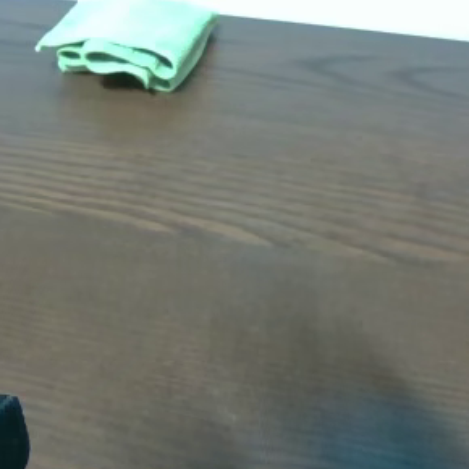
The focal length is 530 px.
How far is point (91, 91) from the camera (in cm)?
44.8
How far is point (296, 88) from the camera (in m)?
0.469
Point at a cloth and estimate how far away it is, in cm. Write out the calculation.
Location: (135, 36)
Edge pixels: (59, 22), (201, 53)
Apparent size = √((201 - 59)² + (53 - 22)²) = 145 px
Physical size ≈ 13.0 cm
Depth = focal length × physical size / apparent size = 530 × 13.0 / 145 = 47.5 cm
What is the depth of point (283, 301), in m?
0.293
